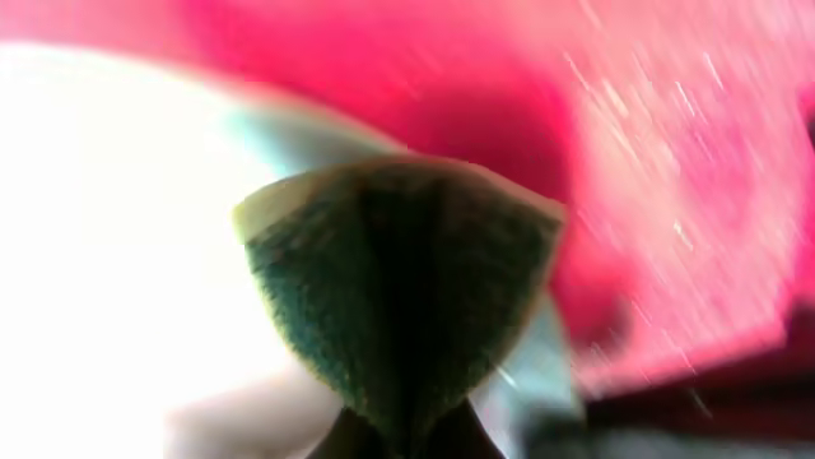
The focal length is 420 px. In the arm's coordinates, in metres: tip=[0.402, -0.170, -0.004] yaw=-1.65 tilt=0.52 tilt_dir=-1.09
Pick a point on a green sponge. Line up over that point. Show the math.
Green sponge: at (417, 300)
Spot straight below the gripper: (392, 364)
Gap right in the picture ~ -0.005 m (as if seen from straight overhead; perspective puts the point's pixel right of the landing spot)
Gap up in the picture ~ 0.025 m
Picture right, in the arm's axes = (cos(yaw), sin(yaw)) = (cos(-1.65), sin(-1.65)) = (-0.079, -0.997)
Picture up, in the arm's axes = (-sin(yaw), cos(yaw)) = (0.997, -0.079)
Move = gap right * picture right + gap up * picture up = -0.005 * (-0.079, -0.997) + 0.025 * (0.997, -0.079) = (0.025, 0.003) m
Goal = tip + move = (0.402, -0.170) + (0.025, 0.003) = (0.427, -0.167) m
Distance to move = sqrt(0.025**2 + 0.003**2) = 0.025 m
Lined up before moving (within 0.02 m)? 0.025 >= 0.02, so no
